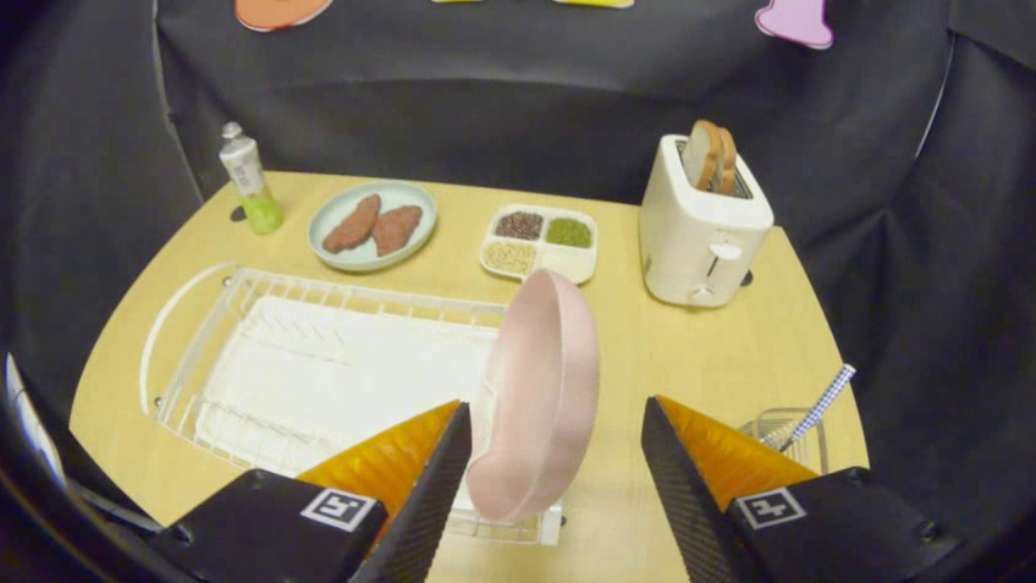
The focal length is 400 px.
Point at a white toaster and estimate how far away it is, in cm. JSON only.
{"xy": [703, 227], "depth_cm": 40.5}
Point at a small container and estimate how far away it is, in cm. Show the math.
Location: (518, 248)
Edge pixels: (484, 237), (597, 250)
Size in the image = √((597 − 484)² + (250 − 237)²) = 114 px
Actual size ≈ 15.9 cm
Depth = focal length × actual size / size in the image = 400 × 15.9 / 114 = 55.8 cm
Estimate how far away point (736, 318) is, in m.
0.479
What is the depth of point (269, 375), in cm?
32.8
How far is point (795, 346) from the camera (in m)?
0.438
